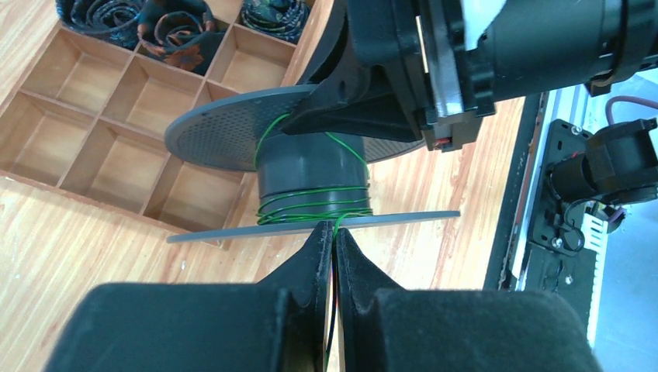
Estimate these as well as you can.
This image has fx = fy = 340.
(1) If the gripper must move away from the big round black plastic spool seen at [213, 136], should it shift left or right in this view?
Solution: Right
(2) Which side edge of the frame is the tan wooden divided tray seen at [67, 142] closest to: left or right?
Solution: Left
